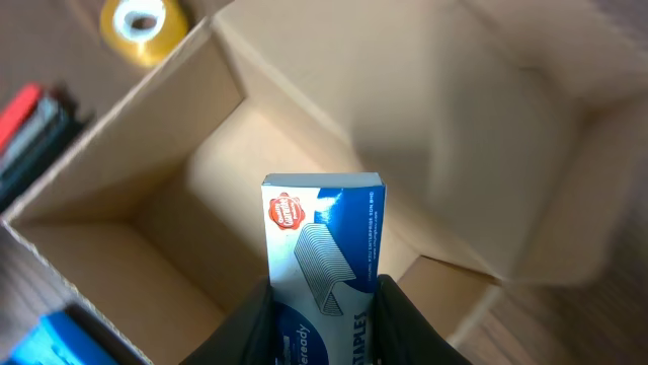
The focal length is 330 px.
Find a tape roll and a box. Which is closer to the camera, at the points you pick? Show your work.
Tape roll: pixel (145, 26), depth ≈ 24.8 cm
Box: pixel (320, 206), depth ≈ 7.3 cm
Comparison: 7.3 < 24.8
Closer: box
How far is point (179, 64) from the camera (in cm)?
16.3
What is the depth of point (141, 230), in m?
0.242
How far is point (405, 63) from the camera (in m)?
0.175
